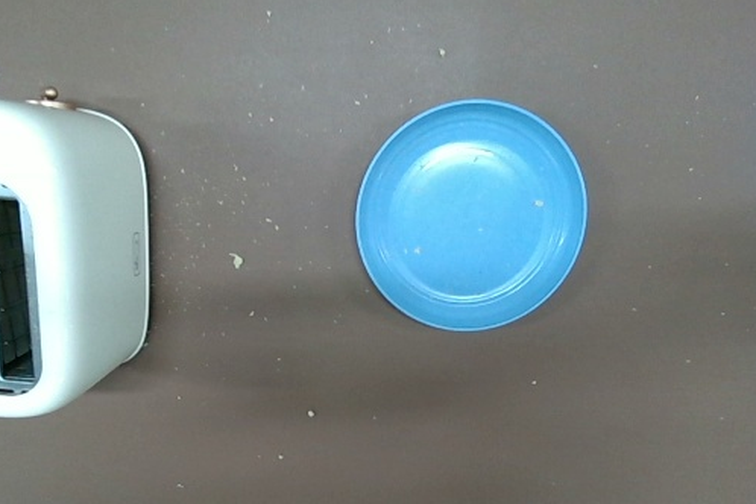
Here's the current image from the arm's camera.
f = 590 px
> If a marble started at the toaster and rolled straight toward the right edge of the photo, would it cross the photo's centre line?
Yes.
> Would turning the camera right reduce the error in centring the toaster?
No.
